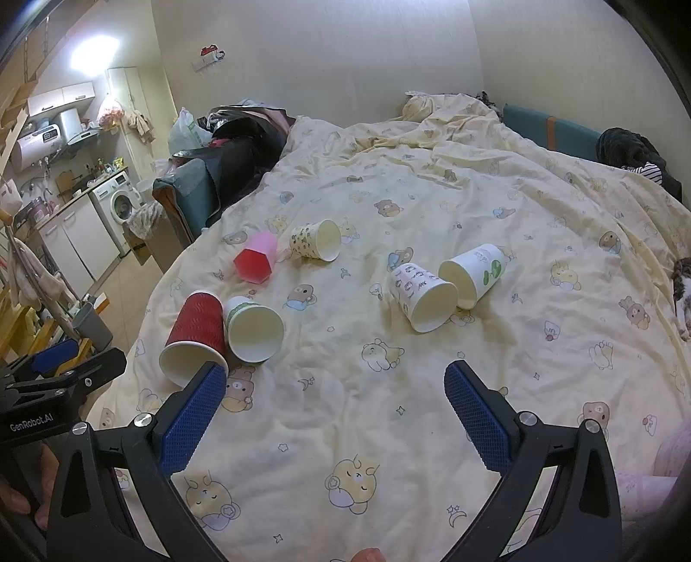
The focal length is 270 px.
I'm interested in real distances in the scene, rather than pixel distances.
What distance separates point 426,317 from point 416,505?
0.206 metres

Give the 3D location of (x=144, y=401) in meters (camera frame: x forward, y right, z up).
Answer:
(0.259, -0.249, -0.149)

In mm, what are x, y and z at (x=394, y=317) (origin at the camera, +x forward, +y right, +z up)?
(332, 76, -38)

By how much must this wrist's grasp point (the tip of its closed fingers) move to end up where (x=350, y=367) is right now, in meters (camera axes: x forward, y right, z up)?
(0.163, 0.016, -0.054)

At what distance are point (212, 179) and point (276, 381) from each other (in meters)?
0.619

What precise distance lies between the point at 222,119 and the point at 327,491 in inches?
57.38

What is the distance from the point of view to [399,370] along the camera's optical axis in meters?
0.275

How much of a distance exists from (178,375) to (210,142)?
3.675 feet

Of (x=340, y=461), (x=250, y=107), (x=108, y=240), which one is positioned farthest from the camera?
(x=108, y=240)

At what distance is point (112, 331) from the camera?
1224 mm

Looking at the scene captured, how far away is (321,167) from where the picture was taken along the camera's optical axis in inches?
31.66

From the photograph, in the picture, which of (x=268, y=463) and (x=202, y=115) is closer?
(x=268, y=463)

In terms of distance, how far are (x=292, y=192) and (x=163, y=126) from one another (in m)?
3.203

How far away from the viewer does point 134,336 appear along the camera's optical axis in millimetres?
1149

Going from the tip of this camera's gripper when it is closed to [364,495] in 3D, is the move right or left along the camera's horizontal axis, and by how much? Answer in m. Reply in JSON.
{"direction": "right", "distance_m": 0.024}

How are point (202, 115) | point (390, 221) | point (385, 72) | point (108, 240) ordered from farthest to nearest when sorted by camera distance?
point (108, 240), point (202, 115), point (385, 72), point (390, 221)

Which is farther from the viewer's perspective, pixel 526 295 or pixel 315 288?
pixel 315 288

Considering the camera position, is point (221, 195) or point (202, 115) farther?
point (202, 115)

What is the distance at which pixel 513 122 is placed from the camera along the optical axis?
966 mm

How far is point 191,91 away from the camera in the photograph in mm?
1180

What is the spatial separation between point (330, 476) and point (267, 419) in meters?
0.093

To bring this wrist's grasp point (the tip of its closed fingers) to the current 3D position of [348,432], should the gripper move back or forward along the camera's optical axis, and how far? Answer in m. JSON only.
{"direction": "forward", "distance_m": 0.100}

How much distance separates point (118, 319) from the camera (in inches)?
51.18

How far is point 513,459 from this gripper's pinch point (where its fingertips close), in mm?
94

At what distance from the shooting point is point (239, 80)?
1.195m

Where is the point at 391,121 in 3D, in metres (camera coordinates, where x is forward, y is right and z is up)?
(1.175, 0.299, 0.866)

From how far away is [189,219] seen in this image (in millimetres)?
580
